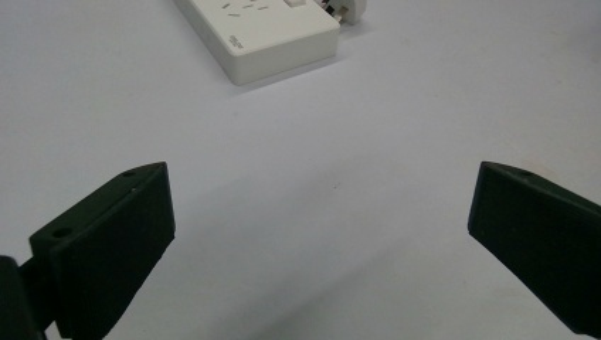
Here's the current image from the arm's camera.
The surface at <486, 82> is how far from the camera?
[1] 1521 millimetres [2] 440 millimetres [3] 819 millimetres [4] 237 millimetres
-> [4]
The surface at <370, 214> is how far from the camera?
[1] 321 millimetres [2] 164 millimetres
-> [2]
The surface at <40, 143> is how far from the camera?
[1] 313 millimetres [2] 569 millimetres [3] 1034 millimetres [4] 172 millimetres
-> [4]
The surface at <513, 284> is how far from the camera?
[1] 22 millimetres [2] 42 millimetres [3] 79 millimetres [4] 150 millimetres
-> [4]
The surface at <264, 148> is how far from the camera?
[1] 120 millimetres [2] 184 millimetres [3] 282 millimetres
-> [2]
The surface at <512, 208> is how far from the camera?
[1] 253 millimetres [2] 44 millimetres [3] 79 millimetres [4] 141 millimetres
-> [3]
